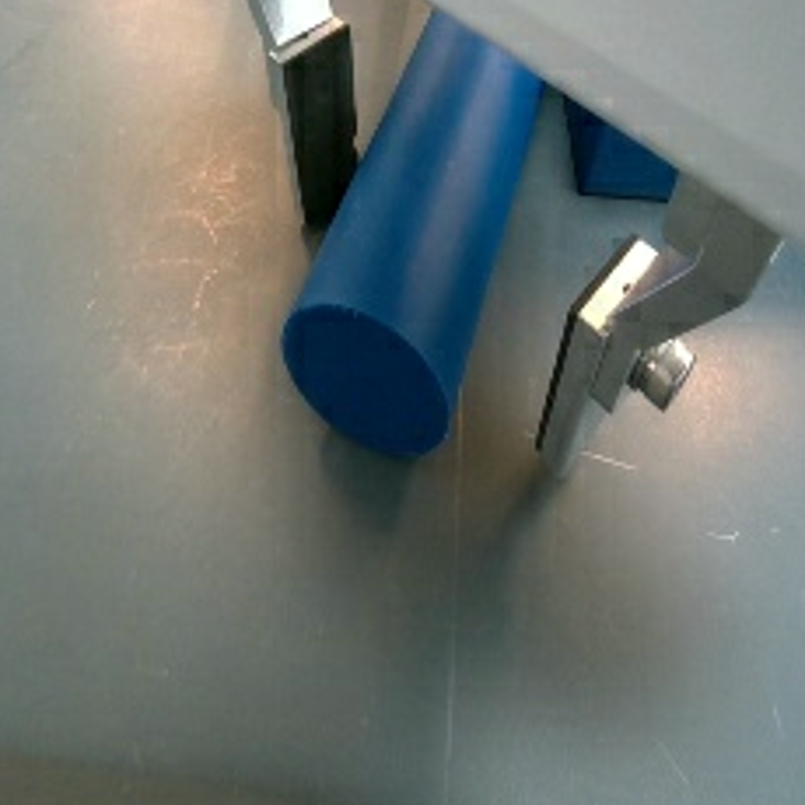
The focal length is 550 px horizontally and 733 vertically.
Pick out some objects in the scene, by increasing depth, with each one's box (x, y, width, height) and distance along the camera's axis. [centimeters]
- blue cylinder: [284, 14, 255, 441]; 10.8 cm
- blue block: [564, 98, 112, 102]; 17.1 cm

